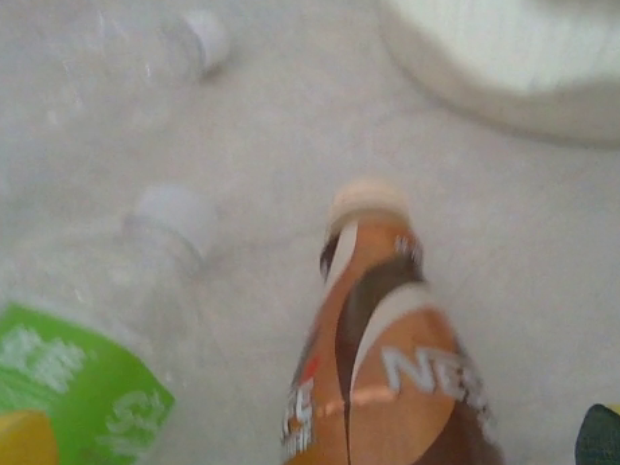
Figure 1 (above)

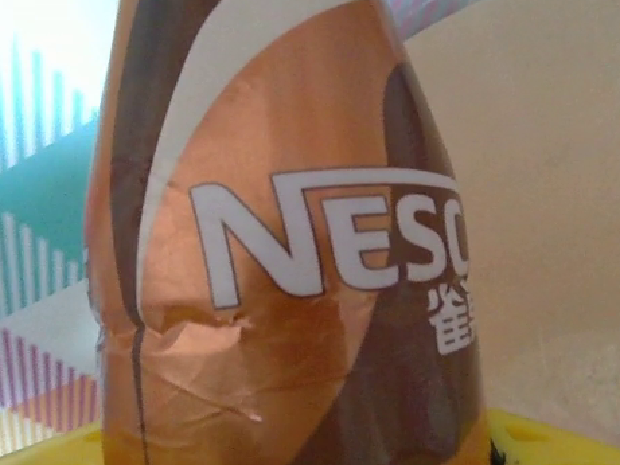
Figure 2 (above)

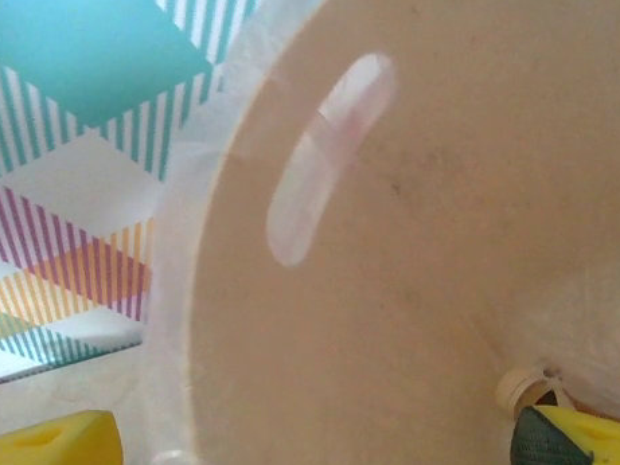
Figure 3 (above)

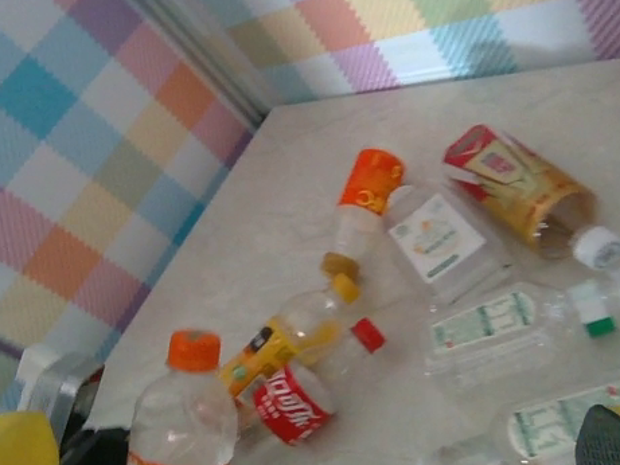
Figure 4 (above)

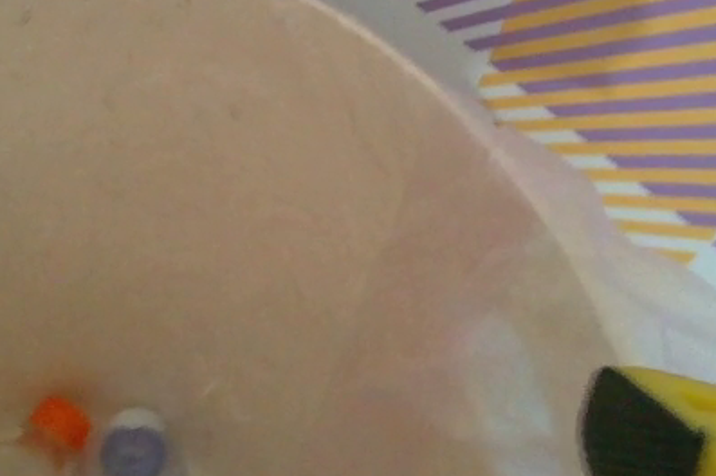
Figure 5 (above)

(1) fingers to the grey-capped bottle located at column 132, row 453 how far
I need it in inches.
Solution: 12.2 inches
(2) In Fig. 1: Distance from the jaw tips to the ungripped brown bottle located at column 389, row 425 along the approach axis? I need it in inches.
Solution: 0.8 inches
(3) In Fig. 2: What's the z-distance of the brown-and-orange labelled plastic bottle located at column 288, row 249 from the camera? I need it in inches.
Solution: 2.3 inches
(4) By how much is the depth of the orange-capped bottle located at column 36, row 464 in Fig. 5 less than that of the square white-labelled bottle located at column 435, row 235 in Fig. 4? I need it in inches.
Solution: 4.7 inches
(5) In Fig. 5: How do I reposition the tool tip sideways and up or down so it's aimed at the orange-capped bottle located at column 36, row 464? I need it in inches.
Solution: Left by 4.6 inches; down by 9.1 inches
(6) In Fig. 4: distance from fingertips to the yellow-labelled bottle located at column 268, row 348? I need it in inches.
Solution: 16.7 inches
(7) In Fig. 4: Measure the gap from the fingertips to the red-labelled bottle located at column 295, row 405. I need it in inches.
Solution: 14.9 inches
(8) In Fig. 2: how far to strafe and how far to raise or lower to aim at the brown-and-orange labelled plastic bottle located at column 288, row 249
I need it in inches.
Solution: Left by 0.1 inches; up by 1.8 inches
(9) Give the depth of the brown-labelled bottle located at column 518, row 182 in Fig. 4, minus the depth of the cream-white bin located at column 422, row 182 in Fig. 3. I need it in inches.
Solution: 7.6 inches
